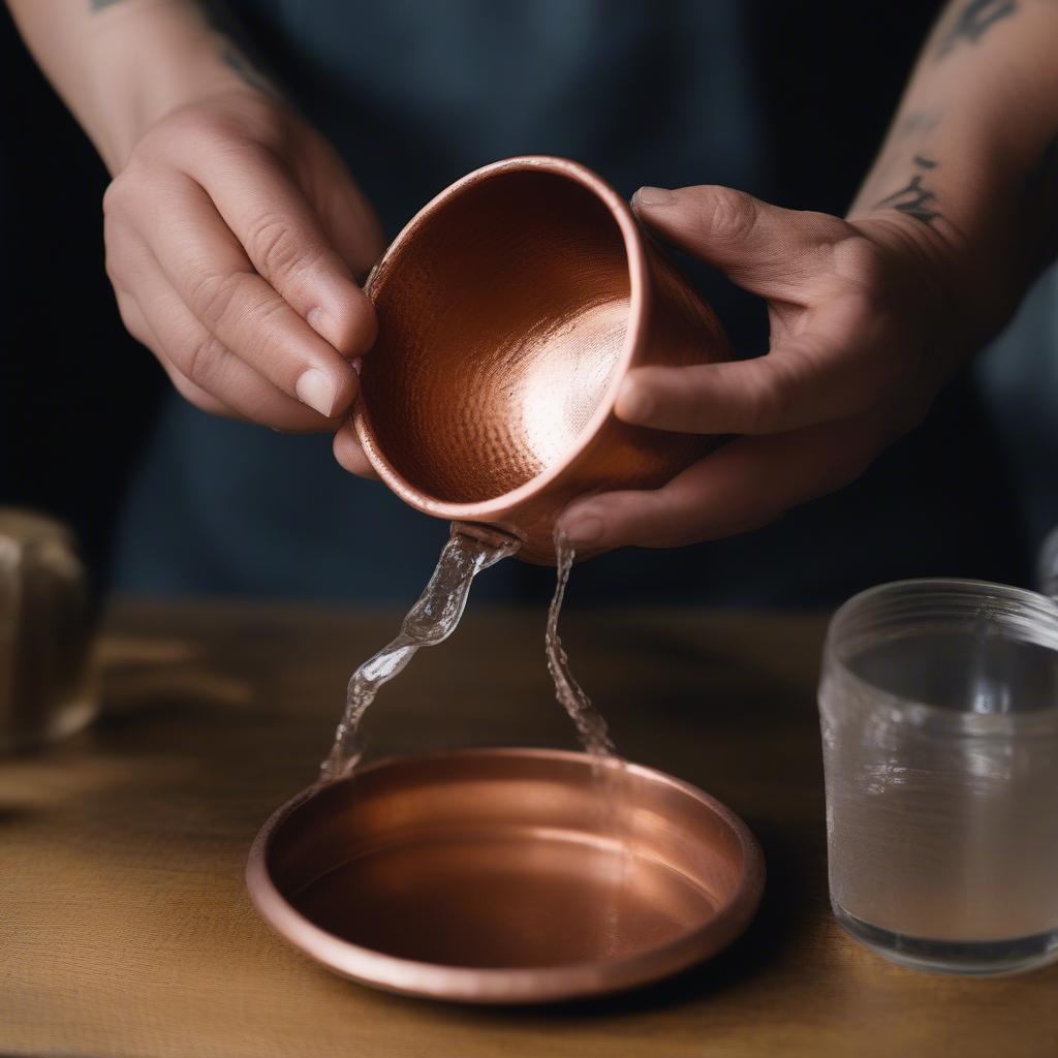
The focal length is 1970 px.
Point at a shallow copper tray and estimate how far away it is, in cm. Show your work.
Position in the image: (504, 876)
Edge pixels: (247, 872), (763, 876)
Size in pixels = √((763 - 247)² + (876 - 872)²) = 516 px
Real size ≈ 14.5 cm
Distance = focal length · real size / size in pixels = 1970 · 14.5 / 516 = 55.4 cm
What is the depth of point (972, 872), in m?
0.49
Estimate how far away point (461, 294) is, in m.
0.58
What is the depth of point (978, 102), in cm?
67.9
